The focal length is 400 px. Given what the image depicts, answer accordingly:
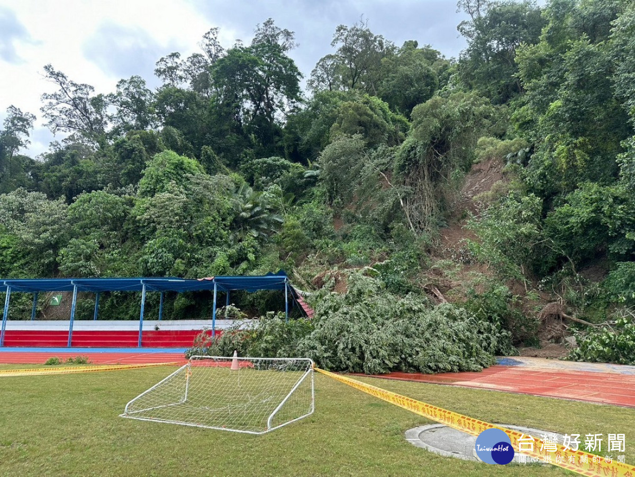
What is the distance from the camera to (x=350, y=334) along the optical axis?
356 inches

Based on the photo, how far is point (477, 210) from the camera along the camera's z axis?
2072 cm

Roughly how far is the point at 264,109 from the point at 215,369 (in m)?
28.3

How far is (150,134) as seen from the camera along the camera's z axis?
90.0 ft

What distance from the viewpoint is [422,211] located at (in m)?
19.0

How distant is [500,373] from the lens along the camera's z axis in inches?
344

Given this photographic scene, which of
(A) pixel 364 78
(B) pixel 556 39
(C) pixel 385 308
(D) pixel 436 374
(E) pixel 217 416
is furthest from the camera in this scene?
(A) pixel 364 78

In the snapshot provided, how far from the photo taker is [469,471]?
3383mm

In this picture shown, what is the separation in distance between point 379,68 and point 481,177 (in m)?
14.4

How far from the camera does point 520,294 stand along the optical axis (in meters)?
14.2

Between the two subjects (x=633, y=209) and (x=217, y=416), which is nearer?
(x=217, y=416)

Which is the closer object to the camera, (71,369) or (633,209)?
(71,369)

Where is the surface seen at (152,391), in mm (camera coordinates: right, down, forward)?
(-2741, 2531, 6566)

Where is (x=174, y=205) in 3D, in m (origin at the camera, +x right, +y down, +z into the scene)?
(-7.15, -1.63, 19.86)

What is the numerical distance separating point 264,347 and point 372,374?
2670mm

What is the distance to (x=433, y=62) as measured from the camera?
119 feet

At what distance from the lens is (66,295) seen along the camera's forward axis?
68.9 feet

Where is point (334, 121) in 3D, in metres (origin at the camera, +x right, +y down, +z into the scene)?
(1.21, -8.50, 28.84)

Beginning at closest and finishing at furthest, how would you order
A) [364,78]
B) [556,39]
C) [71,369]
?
1. [71,369]
2. [556,39]
3. [364,78]

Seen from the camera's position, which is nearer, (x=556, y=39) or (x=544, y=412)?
(x=544, y=412)

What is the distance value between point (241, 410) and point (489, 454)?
3.27m

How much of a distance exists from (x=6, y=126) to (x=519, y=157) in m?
38.2

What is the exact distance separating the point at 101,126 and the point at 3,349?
26.7m
